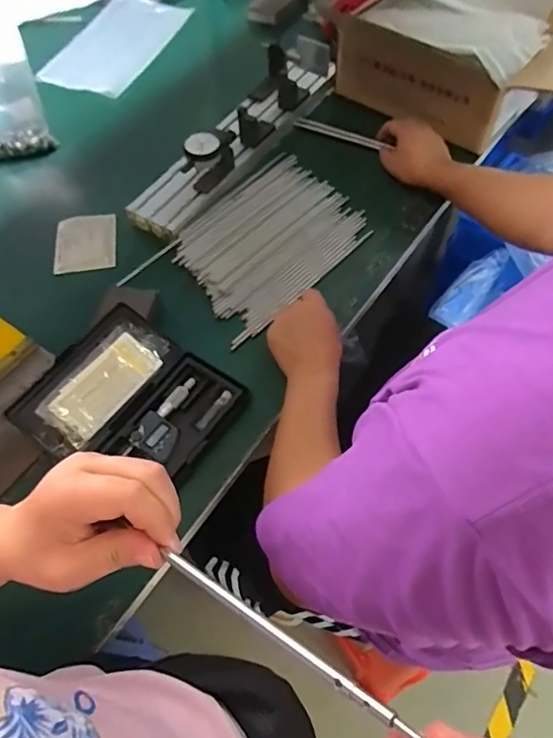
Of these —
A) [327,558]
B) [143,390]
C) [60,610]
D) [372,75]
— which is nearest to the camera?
[327,558]

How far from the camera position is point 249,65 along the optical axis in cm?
103.2

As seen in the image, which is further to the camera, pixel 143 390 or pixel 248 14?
pixel 248 14

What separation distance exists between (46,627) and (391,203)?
72.8 cm

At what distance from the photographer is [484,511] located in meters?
0.24

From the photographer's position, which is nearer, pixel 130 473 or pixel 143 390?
pixel 130 473

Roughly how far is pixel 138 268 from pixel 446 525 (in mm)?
598

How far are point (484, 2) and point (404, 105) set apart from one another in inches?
6.87

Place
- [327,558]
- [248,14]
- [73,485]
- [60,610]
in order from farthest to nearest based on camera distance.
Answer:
[248,14] > [60,610] > [327,558] > [73,485]

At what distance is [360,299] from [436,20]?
45.4cm

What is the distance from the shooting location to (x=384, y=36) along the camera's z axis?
766mm

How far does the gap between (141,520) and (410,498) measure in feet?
0.45

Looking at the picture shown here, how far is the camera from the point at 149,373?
25.17 inches

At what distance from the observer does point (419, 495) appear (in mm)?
268

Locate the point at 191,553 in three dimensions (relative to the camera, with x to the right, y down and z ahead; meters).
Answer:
(-0.141, 0.306, 0.859)

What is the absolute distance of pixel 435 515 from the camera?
260 millimetres

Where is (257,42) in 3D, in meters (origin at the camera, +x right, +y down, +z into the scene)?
(-0.038, -0.622, 1.018)

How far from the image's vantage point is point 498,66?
74.6cm

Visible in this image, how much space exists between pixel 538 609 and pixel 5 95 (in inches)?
37.96

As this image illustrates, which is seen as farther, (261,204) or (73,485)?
(261,204)

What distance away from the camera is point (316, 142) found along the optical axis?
0.88m

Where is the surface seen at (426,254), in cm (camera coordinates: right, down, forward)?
(36.6, -27.8, 129.3)

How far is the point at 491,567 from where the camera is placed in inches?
9.61
